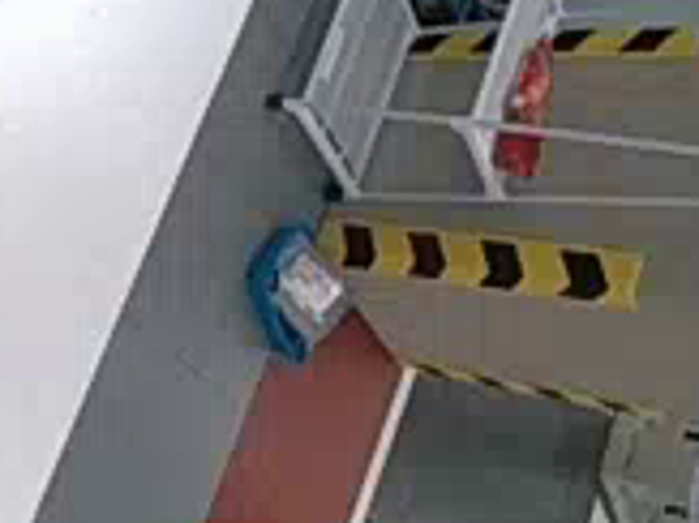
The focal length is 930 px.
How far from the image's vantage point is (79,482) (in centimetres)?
177.0

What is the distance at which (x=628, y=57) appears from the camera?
2.500m

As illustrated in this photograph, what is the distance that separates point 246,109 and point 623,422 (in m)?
5.090

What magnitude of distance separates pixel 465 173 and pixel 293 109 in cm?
48.9

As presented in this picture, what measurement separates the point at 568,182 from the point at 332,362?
0.813m

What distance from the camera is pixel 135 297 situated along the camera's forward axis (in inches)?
73.68

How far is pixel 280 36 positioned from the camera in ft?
7.408

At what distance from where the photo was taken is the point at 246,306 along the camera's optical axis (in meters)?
2.265

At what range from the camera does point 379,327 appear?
2.876 m

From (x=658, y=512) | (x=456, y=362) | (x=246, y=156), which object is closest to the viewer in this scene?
(x=246, y=156)

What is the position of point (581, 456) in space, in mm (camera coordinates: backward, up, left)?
(-5790, -1171, -1339)

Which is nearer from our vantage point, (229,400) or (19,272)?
(19,272)

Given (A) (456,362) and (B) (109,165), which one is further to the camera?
(A) (456,362)

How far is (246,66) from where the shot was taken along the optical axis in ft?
7.046

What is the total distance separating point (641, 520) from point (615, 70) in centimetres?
585.5

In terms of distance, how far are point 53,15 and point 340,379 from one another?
2.311 meters

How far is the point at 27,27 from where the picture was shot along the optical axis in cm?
51.3

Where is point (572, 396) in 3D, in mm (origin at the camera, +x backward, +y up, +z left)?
(-2905, -408, -642)

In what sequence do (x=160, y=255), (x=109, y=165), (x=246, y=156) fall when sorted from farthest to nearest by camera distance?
1. (x=246, y=156)
2. (x=160, y=255)
3. (x=109, y=165)

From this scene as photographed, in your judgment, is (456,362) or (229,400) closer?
(229,400)

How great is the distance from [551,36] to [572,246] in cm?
51.1

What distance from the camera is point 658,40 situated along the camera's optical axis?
2.490 m

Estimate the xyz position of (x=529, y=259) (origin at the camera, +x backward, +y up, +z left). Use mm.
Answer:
(-2301, -1, -405)
